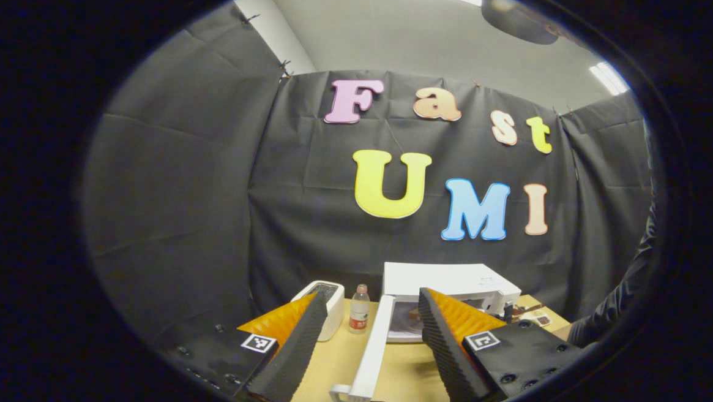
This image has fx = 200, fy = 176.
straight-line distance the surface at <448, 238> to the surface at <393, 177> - 41 centimetres
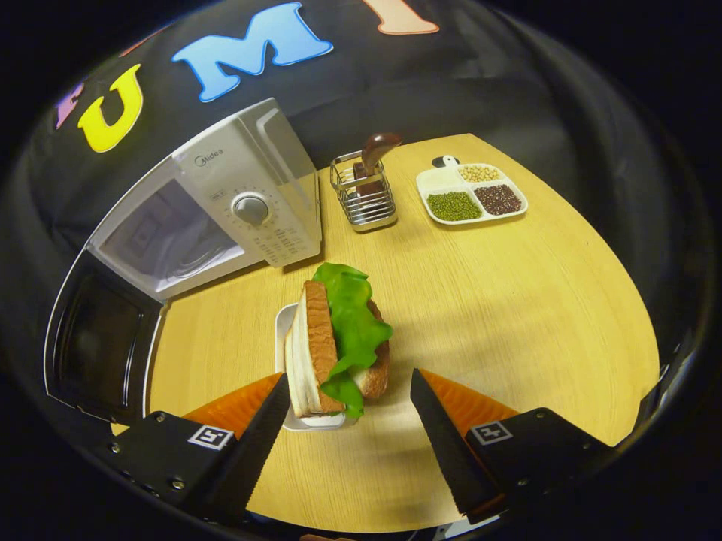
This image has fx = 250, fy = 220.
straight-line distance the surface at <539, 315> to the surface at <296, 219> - 32 centimetres
